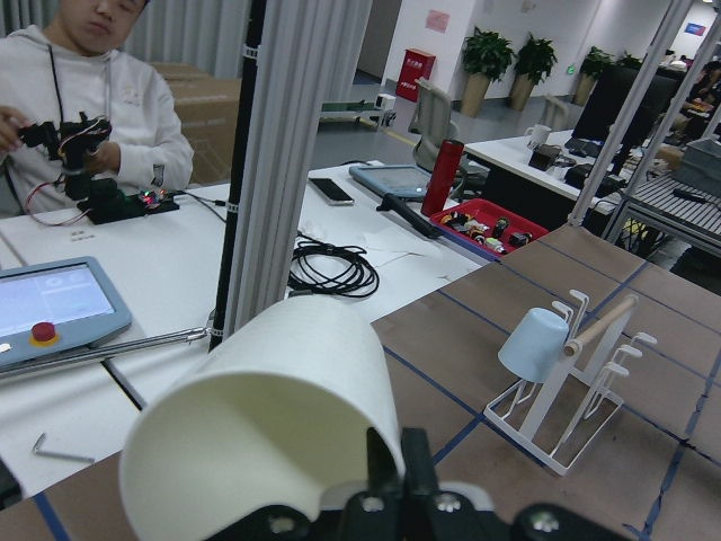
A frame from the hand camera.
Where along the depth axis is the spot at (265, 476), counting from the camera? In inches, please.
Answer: The camera is 7.6 in from the spot at (265, 476).
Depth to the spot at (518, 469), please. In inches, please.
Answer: The depth is 26.7 in.
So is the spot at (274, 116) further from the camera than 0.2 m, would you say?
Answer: yes
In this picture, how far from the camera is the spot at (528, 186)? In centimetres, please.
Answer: Close to 217.9 cm.
